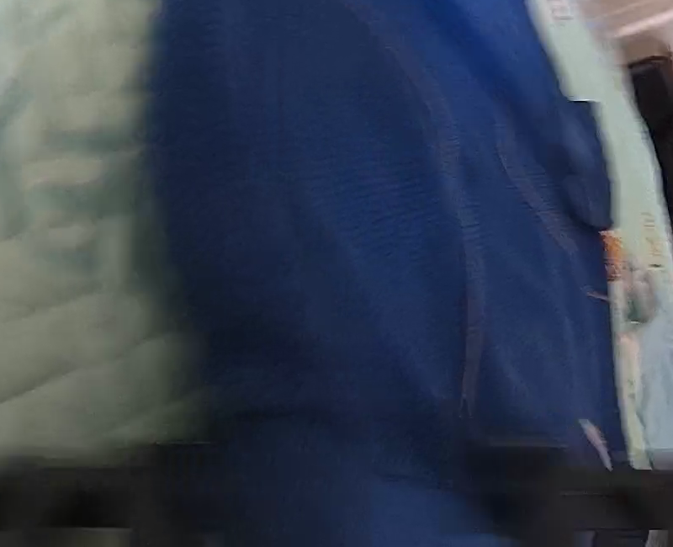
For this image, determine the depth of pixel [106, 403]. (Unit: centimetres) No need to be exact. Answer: 12 centimetres, roughly.
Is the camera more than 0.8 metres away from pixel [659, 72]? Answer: Yes.
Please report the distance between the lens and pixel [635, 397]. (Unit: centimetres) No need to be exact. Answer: Maybe 50 centimetres.
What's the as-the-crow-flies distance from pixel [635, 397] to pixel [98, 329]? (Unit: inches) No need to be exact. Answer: About 20 inches apart.
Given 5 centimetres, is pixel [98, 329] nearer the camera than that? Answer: No.
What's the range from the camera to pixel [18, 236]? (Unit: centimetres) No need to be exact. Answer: Maybe 11 centimetres.
